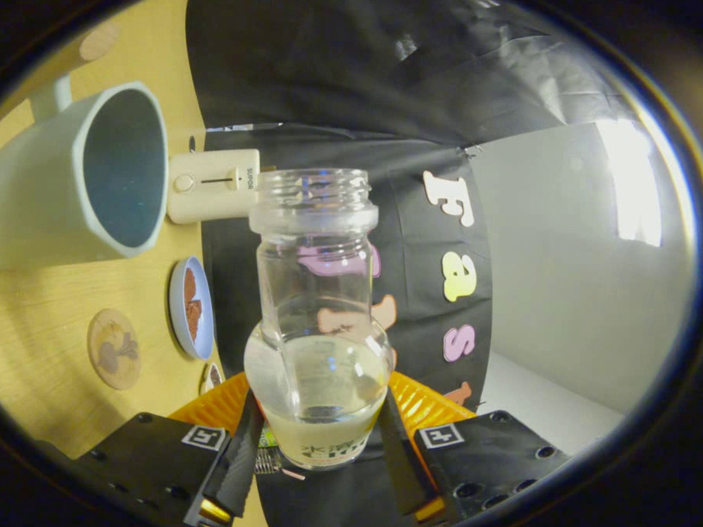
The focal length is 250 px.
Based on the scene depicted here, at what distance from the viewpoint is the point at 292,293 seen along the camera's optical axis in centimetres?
8.0

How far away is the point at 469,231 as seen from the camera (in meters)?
1.35

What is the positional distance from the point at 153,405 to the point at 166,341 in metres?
0.12

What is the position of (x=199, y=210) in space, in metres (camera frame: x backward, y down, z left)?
(-0.345, -0.099, 0.240)

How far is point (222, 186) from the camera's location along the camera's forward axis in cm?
34.6

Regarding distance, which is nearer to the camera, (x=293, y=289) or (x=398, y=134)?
(x=293, y=289)

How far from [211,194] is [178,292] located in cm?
18.1

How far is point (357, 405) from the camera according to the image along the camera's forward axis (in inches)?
3.39

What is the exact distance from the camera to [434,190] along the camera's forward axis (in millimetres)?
1233

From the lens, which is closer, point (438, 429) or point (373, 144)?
point (438, 429)

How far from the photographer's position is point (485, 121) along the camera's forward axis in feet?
3.02

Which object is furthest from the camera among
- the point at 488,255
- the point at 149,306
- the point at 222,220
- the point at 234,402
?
the point at 488,255

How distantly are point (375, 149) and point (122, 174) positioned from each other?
1.16 m

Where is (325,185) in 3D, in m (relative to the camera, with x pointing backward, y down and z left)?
(-0.072, -0.027, 0.007)

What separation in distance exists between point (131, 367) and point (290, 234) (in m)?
0.23

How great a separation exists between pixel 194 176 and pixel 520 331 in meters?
1.98

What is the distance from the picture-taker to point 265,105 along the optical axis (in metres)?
0.67

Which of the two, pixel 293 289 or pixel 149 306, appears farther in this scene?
pixel 149 306

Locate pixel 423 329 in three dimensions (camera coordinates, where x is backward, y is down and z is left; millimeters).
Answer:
(-1072, 333, -325)

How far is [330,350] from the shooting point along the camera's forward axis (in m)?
0.09

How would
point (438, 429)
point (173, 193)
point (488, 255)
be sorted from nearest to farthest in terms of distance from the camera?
point (438, 429)
point (173, 193)
point (488, 255)

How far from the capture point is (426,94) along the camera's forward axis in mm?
710

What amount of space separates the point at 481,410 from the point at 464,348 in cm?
61.9
